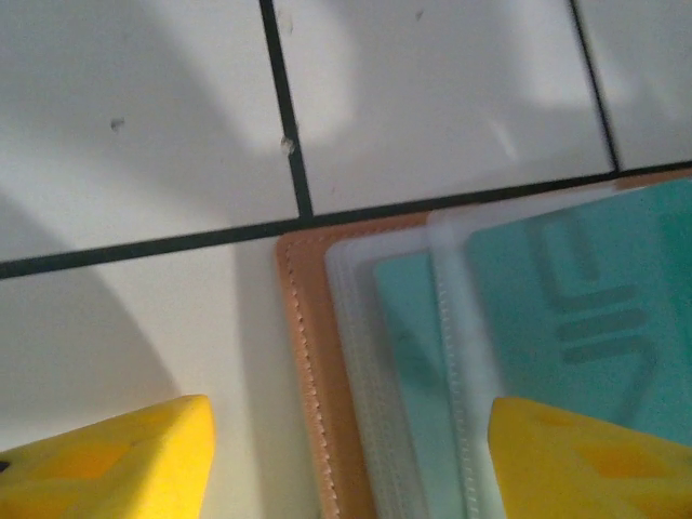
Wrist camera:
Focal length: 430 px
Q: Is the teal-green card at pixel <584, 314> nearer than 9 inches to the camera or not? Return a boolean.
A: true
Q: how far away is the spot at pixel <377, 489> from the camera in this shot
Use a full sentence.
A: The spot at pixel <377, 489> sits 3.9 inches from the camera.
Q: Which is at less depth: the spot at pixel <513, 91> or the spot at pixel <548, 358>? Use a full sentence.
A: Weighing the spot at pixel <513, 91> against the spot at pixel <548, 358> for camera distance, the nearer is the spot at pixel <548, 358>.
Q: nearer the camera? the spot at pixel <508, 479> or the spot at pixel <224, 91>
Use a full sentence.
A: Of the spot at pixel <508, 479> and the spot at pixel <224, 91>, the camera is closer to the spot at pixel <508, 479>.
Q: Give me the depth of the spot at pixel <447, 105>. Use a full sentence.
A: The camera is separated from the spot at pixel <447, 105> by 4.8 inches.
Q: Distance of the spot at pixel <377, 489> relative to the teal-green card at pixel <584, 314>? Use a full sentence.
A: distance from the teal-green card at pixel <584, 314> to the spot at pixel <377, 489> is roughly 2.6 inches
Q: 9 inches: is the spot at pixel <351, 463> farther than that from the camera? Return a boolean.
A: false
